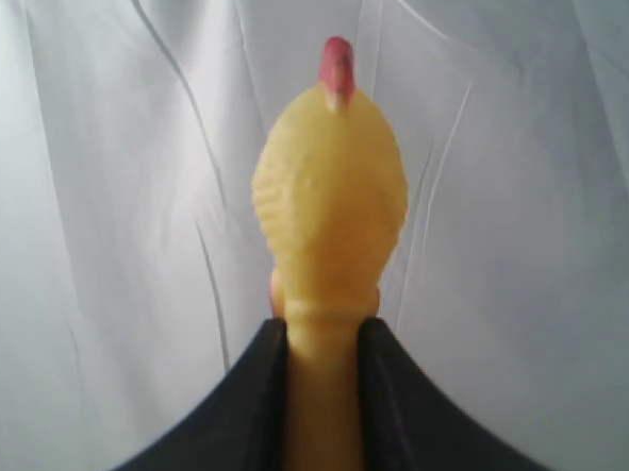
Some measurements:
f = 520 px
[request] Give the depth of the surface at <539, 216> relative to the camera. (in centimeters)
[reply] The camera is 43.3 centimeters from the surface at <539, 216>.
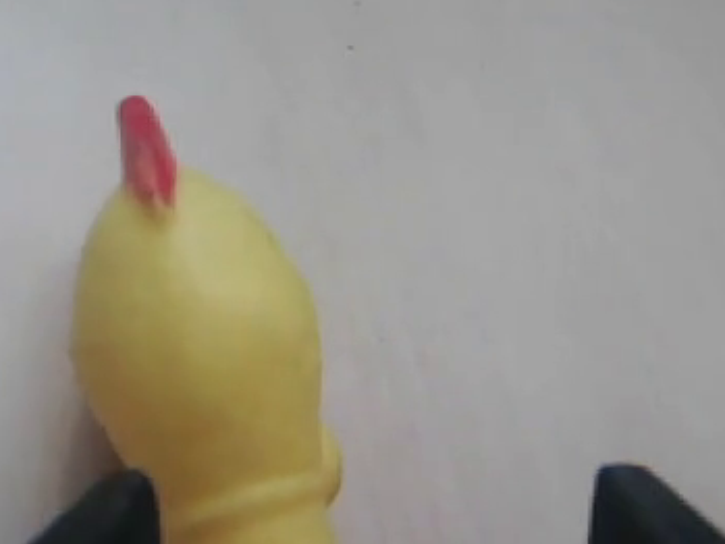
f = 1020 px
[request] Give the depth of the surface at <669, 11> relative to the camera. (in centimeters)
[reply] The camera is 33.3 centimeters from the surface at <669, 11>.
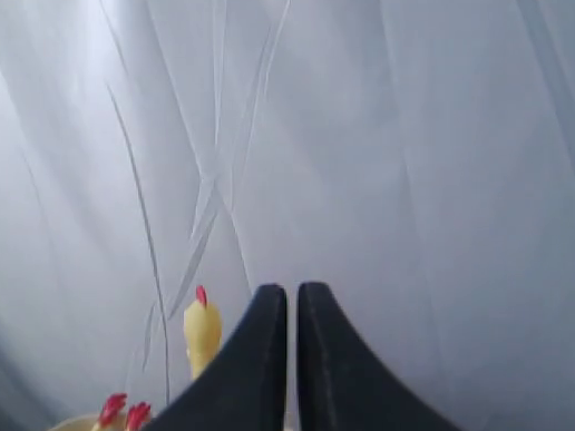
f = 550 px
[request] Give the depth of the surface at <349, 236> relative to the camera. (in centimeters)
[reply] The camera is 73.6 centimeters from the surface at <349, 236>.
